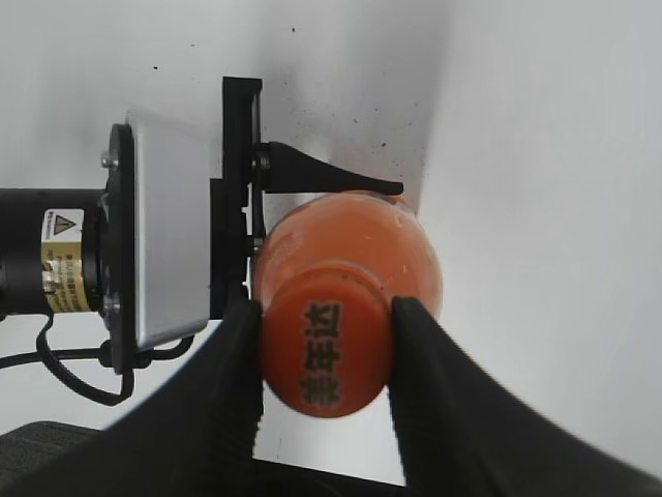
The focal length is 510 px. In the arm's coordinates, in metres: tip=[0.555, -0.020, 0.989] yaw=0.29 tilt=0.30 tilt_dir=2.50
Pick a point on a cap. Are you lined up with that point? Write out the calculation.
Cap: pixel (328, 352)
Where the gripper would land: (328, 336)
Gap right in the image ≈ 0.001 m
Gap up in the image ≈ -0.001 m
Image right, in the arm's axes = (cos(yaw), sin(yaw)) = (cos(0.29), sin(0.29)) = (0.958, 0.286)
Image up, in the arm's axes = (-sin(yaw), cos(yaw)) = (-0.286, 0.958)
Move = gap right · image right + gap up · image up = 0.001 · (0.958, 0.286) + (-0.001) · (-0.286, 0.958) = (0.001, -0.001) m
New position = tip + move = (0.555, -0.020) + (0.001, -0.001) = (0.556, -0.021) m
Distance to move = √(0.001² + (-0.001)²) = 0.001 m
Lined up (within 0.02 m)? 0.001 < 0.02, so yes
